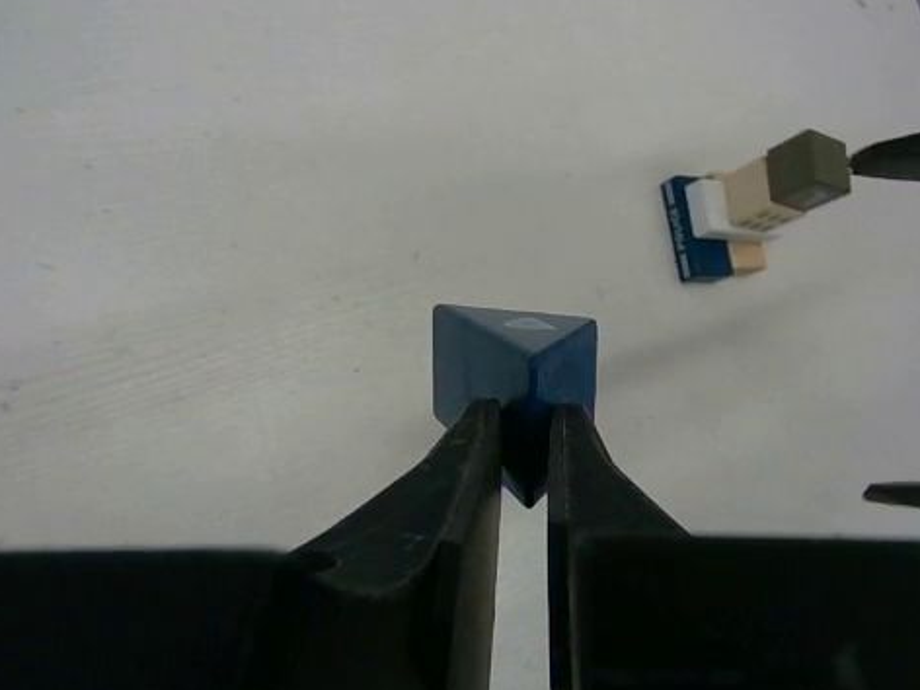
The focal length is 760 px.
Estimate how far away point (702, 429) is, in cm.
41.9
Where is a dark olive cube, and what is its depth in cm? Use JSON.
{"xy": [807, 168], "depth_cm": 38.1}
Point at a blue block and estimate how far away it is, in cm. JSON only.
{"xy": [531, 363], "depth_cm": 14.7}
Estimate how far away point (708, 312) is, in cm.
44.4
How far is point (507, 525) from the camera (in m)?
0.337
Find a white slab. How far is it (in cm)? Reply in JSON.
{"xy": [252, 115], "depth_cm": 31.6}
